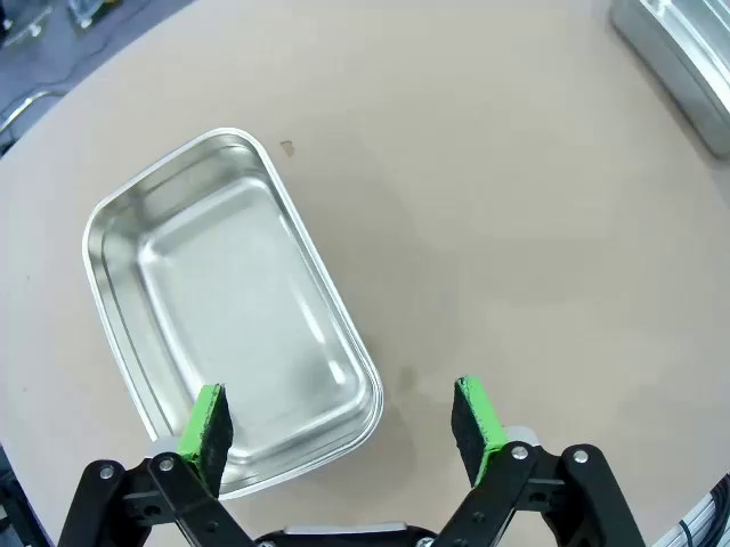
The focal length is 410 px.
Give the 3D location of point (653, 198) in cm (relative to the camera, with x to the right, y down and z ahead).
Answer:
(21.1, -6.0, 23.8)

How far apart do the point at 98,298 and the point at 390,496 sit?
8.26 inches

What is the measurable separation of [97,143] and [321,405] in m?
0.27

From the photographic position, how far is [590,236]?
0.787 feet

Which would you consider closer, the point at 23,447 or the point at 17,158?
the point at 23,447

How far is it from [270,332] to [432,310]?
0.325ft

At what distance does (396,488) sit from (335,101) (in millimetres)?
253

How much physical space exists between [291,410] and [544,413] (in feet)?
0.52

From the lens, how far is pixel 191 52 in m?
0.28

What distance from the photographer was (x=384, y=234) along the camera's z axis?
24.9cm

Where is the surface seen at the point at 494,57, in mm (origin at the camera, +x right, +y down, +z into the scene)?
(99, -161, 256)

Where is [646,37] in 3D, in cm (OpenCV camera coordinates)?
(22.9, -19.4, 22.8)

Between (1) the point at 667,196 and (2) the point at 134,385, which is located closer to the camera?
(2) the point at 134,385

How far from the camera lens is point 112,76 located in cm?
28.0

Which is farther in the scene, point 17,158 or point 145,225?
point 17,158

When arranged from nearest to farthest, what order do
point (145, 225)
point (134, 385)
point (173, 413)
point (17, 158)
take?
point (134, 385) < point (173, 413) < point (145, 225) < point (17, 158)

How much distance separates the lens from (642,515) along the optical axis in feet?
0.71

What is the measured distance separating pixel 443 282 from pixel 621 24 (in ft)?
0.89

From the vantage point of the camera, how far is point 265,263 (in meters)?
0.25

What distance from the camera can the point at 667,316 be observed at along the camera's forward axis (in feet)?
0.76

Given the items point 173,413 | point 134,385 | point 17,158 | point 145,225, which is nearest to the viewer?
point 134,385

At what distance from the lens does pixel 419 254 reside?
9.69 inches

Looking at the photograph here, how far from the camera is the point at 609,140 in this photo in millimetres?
244
